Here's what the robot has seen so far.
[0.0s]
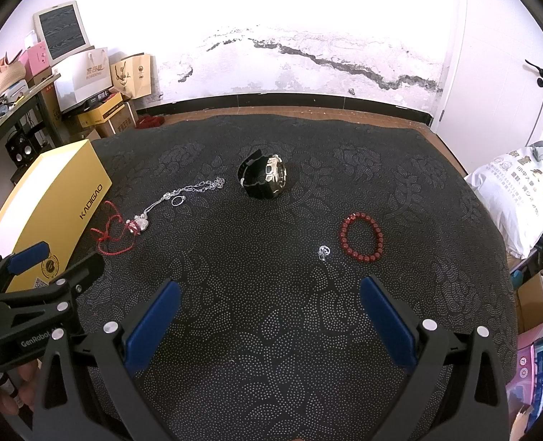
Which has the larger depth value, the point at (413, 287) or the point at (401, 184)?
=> The point at (401, 184) is more distant.
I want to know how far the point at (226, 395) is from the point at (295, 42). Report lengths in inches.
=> Somewhere around 65.2 inches.
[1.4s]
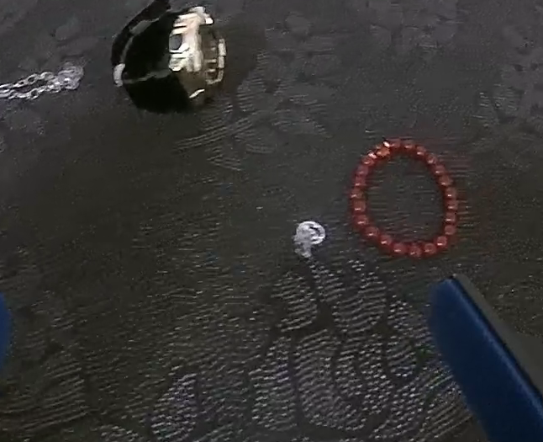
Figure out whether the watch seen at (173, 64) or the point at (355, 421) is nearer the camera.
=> It's the point at (355, 421).
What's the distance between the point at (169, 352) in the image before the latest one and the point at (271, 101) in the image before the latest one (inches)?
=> I'd say 64.6 inches.
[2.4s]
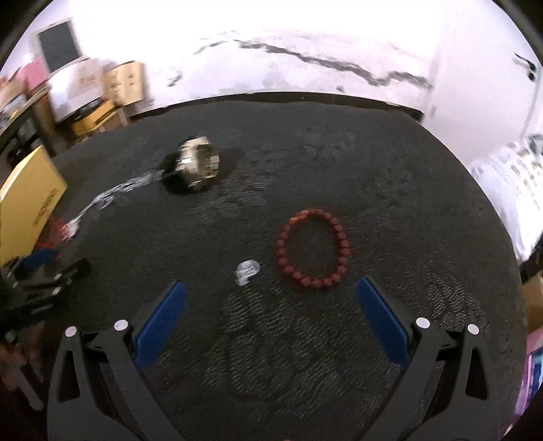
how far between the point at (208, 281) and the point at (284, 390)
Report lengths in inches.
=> approx 3.8 inches
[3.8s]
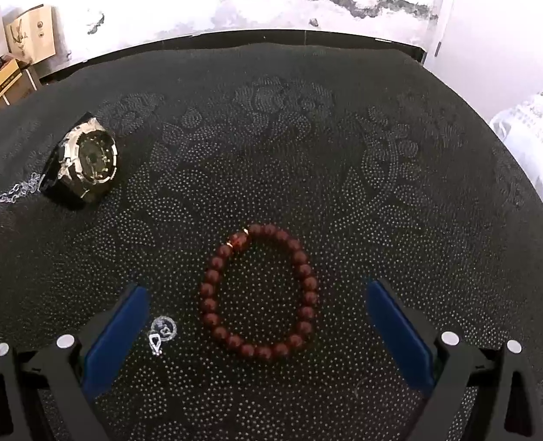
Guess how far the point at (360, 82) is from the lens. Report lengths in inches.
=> Maybe 9.7 inches.
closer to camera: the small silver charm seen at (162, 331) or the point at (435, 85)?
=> It's the small silver charm seen at (162, 331).
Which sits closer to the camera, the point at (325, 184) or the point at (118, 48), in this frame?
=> Closer: the point at (325, 184)
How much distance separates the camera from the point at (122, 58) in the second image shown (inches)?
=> 11.2 inches, roughly.
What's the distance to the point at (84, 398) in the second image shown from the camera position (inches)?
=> It's about 8.1 inches away.
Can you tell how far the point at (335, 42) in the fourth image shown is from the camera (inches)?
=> Maybe 49.4 inches.
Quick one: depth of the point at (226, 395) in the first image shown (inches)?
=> Around 6.1 inches.
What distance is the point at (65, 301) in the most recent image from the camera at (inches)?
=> 4.7 inches, roughly.
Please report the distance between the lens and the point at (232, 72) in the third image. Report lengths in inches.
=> Looks like 46.1 inches.
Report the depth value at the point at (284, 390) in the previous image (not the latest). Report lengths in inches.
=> Roughly 4.0 inches.
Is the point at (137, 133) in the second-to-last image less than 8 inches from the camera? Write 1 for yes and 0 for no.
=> 0
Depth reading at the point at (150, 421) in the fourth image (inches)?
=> The depth is 3.6 inches.
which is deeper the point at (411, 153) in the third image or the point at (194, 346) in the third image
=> The point at (411, 153) in the third image is the more distant one.
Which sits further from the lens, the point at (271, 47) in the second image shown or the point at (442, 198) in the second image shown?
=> It's the point at (271, 47) in the second image shown.
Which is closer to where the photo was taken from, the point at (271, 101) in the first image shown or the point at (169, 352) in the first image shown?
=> The point at (169, 352) in the first image shown is nearer.
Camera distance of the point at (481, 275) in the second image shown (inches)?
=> Looks like 9.5 inches.
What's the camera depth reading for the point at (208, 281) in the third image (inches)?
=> Around 5.9 inches.
